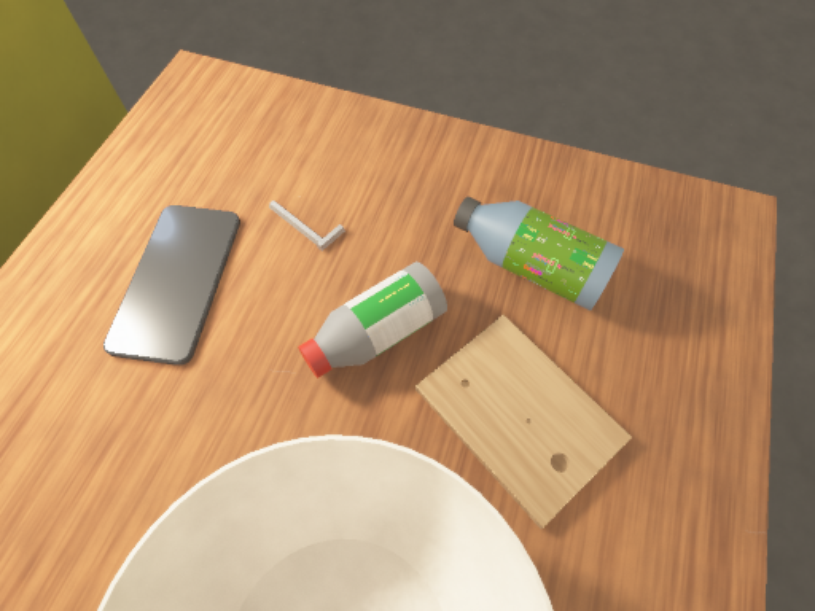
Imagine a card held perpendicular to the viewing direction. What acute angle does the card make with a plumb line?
About 62°.
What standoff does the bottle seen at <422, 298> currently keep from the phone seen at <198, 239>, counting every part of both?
About 9.4 centimeters.
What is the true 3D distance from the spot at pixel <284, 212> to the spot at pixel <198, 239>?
About 8.4 centimeters.
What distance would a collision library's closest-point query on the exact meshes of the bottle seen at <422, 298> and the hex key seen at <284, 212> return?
About 7.6 centimeters.
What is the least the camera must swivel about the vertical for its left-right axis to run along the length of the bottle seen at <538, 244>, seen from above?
About 31°.
